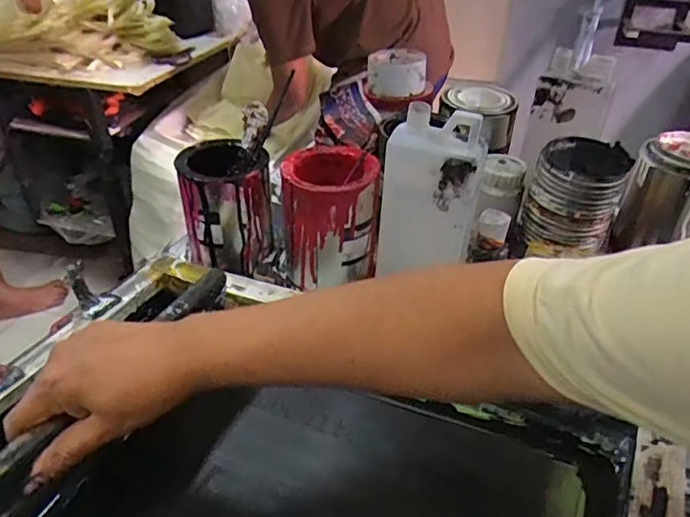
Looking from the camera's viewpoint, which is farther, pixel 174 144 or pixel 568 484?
pixel 174 144

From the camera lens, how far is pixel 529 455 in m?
0.439

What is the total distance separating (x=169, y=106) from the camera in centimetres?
170.2

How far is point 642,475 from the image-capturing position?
1.223 feet

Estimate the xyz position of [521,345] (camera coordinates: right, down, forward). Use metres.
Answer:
(0.104, 0.051, 0.321)

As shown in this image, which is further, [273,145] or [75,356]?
[273,145]

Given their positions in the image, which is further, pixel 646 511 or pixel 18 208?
pixel 18 208

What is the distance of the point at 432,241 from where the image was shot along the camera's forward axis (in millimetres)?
628

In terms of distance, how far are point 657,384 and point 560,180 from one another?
0.420 metres

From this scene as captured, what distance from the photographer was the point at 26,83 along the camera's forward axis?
1527 mm

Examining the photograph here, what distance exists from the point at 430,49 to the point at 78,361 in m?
1.355

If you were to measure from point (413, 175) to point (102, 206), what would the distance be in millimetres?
1556

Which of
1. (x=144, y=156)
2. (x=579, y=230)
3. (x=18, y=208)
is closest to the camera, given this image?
(x=579, y=230)

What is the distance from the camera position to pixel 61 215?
1.816 meters

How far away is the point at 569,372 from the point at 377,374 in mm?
117

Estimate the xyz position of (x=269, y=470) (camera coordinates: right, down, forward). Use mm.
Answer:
(-61, 172, 443)

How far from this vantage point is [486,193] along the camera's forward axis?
0.709 m

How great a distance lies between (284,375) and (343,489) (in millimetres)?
119

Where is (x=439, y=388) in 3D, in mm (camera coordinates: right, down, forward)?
(61, 83, 348)

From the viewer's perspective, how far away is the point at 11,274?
2.054 metres

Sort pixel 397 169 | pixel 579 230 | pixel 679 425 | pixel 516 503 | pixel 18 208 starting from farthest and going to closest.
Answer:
pixel 18 208, pixel 579 230, pixel 397 169, pixel 516 503, pixel 679 425

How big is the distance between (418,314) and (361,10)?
40.56 inches

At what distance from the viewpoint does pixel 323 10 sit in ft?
4.177
